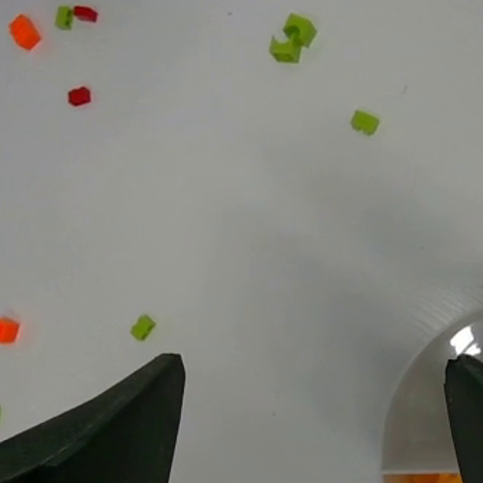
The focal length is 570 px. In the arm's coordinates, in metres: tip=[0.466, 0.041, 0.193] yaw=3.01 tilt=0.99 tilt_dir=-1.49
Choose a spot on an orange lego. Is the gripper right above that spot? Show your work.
Orange lego: at (23, 33)
Spot straight below the gripper: (421, 353)
Error right in the picture ≈ -0.309 m
Error up in the picture ≈ 0.255 m
Picture right, in the arm's axes = (cos(yaw), sin(yaw)) = (cos(3.01), sin(3.01)) = (-0.991, 0.131)
Picture up, in the arm's axes = (-sin(yaw), cos(yaw)) = (-0.131, -0.991)
Move = error right · picture right + error up · picture up = -0.309 · (-0.991, 0.131) + 0.255 · (-0.131, -0.991) = (0.273, -0.293) m
Target = tip + move = (0.466, 0.041) + (0.273, -0.293) = (0.739, -0.252) m
Distance to move = √(0.273² + (-0.293)²) = 0.400 m
Lined up (within 0.02 m)? 0.400 ≥ 0.02, so no
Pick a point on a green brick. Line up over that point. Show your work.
Green brick: at (145, 325)
Spot straight below the gripper: (421, 353)
Error right in the picture ≈ -0.194 m
Error up in the picture ≈ 0.020 m
Picture right, in the arm's axes = (cos(yaw), sin(yaw)) = (cos(3.01), sin(3.01)) = (-0.991, 0.131)
Picture up, in the arm's axes = (-sin(yaw), cos(yaw)) = (-0.131, -0.991)
Move = error right · picture right + error up · picture up = -0.194 · (-0.991, 0.131) + 0.020 · (-0.131, -0.991) = (0.190, -0.045) m
Target = tip + move = (0.466, 0.041) + (0.190, -0.045) = (0.656, -0.004) m
Distance to move = √(0.190² + (-0.045)²) = 0.195 m
Lined up before the move (within 0.02 m)? 0.195 ≥ 0.02, so no
